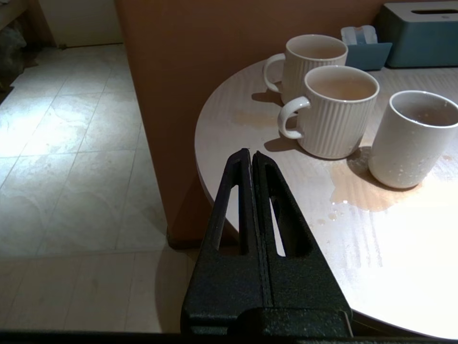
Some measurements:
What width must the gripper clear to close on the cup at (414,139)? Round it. 8 centimetres
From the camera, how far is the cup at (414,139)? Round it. 34 centimetres
